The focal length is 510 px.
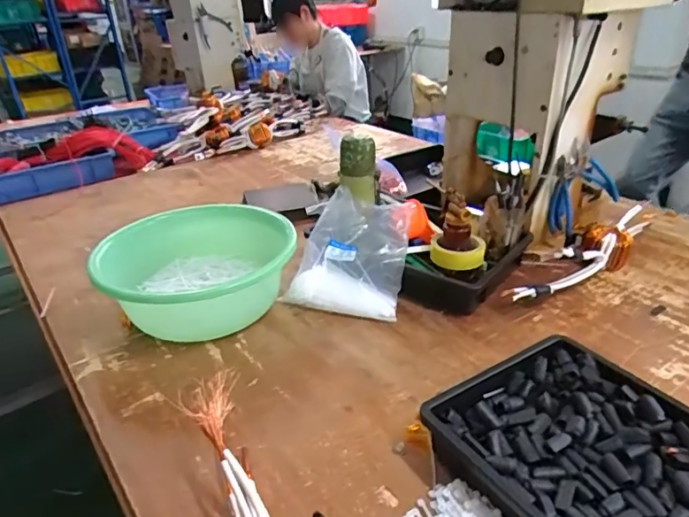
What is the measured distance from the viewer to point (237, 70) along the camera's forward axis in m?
1.945

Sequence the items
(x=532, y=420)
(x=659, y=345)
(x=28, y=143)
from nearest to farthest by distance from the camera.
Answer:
(x=532, y=420) → (x=659, y=345) → (x=28, y=143)

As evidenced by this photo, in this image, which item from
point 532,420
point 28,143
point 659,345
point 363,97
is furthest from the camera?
point 363,97

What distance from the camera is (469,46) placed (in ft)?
3.109

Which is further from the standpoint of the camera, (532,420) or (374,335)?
(374,335)

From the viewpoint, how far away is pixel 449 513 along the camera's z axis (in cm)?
50.5

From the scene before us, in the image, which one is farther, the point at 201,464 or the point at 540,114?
the point at 540,114

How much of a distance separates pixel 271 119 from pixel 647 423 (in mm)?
1493

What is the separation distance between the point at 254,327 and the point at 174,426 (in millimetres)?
217

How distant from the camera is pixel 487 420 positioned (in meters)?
0.562

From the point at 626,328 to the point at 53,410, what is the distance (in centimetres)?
158.7

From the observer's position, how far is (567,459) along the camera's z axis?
0.525m

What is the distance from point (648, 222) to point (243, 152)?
1.173 m

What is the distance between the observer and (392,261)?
849 mm

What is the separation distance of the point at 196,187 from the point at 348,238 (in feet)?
2.159

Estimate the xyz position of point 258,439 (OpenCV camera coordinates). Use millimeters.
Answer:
(-103, 217, 612)

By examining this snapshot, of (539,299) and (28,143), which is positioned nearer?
(539,299)

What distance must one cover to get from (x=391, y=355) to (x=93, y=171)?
46.37 inches

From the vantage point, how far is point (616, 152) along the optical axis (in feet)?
5.760

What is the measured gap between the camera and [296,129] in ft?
5.958

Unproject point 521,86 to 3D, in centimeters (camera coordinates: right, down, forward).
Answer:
(30.6, -29.8, 87.5)

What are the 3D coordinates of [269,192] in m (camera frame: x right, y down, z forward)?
(-0.194, -0.170, 1.314)

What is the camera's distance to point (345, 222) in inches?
35.23
